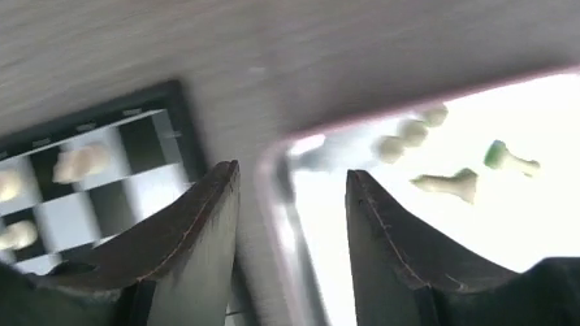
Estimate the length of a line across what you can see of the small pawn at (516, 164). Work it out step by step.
True span ≈ 2.8 cm
Endpoints: (487, 150), (536, 175)
Span in the image = sqrt((536 - 487)^2 + (175 - 150)^2) = 55 px
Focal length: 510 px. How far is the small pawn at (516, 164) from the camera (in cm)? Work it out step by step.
Distance from the camera = focal length * true span / span in the image = 510 * 2.8 / 55 = 26.0 cm
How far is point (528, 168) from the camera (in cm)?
27.5
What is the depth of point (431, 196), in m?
0.289
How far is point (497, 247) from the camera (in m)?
0.285
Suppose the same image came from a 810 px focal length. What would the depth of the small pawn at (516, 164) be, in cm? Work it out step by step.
Distance from the camera = focal length * true span / span in the image = 810 * 2.8 / 55 = 41.2 cm
